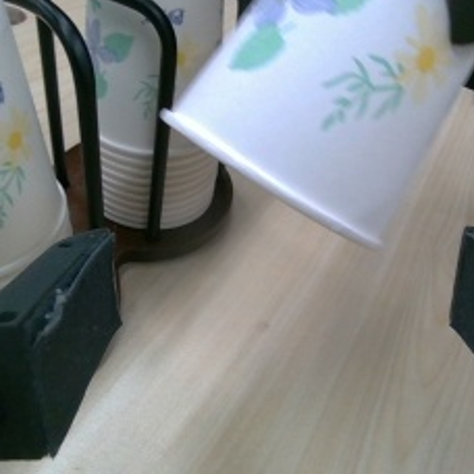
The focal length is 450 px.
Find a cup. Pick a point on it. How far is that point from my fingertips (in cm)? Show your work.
Where the fingertips would meet: at (282, 250), depth ≈ 11.2 cm
Cup: at (317, 102), depth ≈ 9.9 cm
Forward = object depth - fingertip depth = 9.9 - 11.2 = -1.3 cm
Right of the fingertips ≈ 0.6 cm
Down from the fingertips ≈ -3.3 cm
Straight-line distance = sqrt(forward^2 + right^2 + down^2) = sqrt((-1.3)^2 + 0.6^2 + (-3.3)^2) = 3.6 cm
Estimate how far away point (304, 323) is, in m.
0.228
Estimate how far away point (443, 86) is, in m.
0.107
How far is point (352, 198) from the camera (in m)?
0.107
